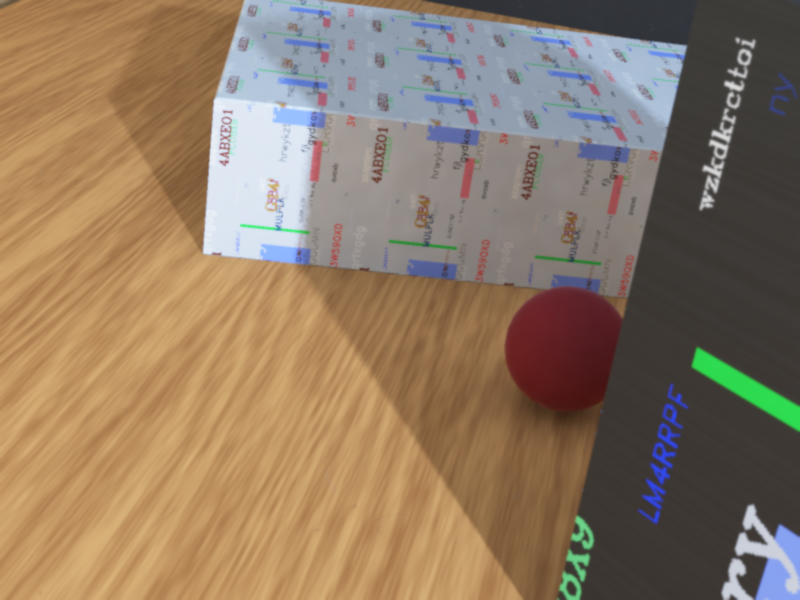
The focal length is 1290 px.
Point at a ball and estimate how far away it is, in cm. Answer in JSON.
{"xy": [563, 347], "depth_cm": 39.1}
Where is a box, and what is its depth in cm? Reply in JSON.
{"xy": [436, 146], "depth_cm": 46.8}
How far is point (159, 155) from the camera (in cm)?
57.1
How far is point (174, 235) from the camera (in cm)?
49.7
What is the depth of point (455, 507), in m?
0.359
